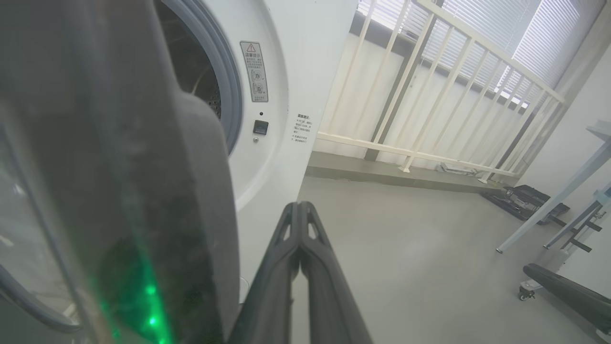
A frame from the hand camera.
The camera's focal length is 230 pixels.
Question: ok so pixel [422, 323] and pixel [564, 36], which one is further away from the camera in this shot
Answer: Pixel [564, 36]

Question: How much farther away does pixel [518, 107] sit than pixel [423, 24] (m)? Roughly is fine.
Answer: 0.5 m

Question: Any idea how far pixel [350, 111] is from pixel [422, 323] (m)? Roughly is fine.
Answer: 1.1 m

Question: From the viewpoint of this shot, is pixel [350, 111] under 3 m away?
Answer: Yes

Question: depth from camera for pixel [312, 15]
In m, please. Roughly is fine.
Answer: 0.3 m

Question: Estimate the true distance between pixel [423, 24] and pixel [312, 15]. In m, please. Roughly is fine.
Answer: 1.2 m

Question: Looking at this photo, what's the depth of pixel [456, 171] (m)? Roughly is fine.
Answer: 1.8 m

